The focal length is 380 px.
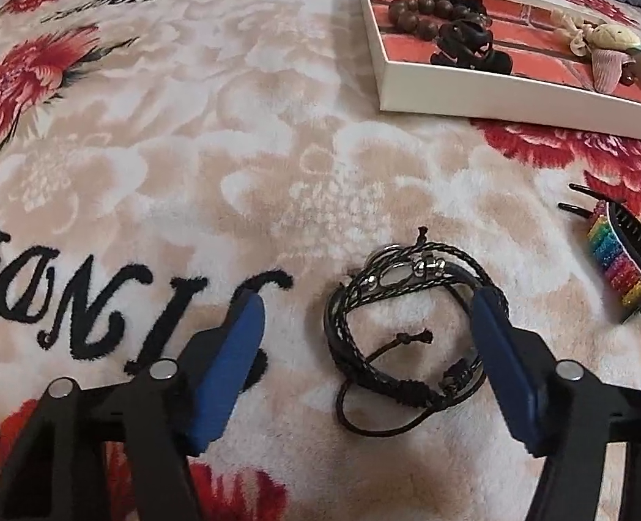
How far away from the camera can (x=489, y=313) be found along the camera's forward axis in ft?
0.322

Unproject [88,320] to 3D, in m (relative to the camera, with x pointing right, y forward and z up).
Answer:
(-0.101, 0.141, -0.030)

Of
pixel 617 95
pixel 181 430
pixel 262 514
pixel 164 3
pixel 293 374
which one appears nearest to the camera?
pixel 181 430

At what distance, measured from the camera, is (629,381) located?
0.120m

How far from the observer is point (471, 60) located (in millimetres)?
206

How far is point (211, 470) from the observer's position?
0.366 feet

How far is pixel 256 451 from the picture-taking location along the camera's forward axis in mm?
117

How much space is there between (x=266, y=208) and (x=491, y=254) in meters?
0.107

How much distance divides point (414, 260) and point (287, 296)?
5.3cm

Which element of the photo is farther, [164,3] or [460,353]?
[164,3]

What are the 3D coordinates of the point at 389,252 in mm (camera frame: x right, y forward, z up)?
(27, 146, 3)

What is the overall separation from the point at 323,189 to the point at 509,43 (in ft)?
0.874

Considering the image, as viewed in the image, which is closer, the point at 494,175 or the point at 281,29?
the point at 494,175

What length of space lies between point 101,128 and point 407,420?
244 mm

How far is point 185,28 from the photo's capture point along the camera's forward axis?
300 mm

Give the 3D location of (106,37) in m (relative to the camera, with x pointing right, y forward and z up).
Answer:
(-0.234, 0.299, 0.218)

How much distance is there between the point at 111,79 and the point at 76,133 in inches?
2.75

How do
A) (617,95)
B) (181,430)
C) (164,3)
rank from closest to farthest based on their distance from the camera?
(181,430) → (617,95) → (164,3)

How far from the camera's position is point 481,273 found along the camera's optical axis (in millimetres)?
144

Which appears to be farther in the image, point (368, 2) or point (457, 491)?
point (368, 2)

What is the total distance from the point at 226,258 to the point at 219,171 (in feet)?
0.179

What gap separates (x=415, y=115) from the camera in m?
0.218

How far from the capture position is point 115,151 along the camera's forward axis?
0.656 ft
